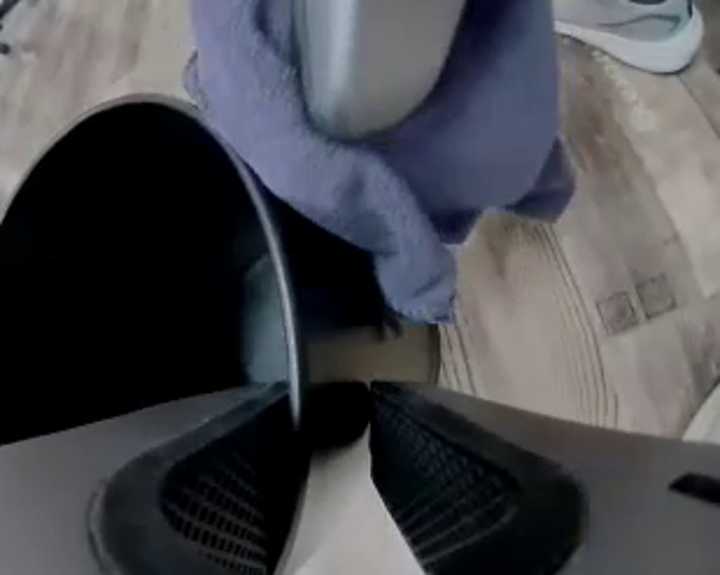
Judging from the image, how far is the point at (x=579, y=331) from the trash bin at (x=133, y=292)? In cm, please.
32.5 cm
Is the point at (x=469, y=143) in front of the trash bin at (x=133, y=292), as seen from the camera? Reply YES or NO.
YES
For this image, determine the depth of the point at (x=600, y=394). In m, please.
0.263 m
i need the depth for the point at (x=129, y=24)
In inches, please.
22.2 in
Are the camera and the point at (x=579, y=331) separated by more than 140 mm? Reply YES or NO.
YES
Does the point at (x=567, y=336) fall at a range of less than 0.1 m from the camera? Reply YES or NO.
NO
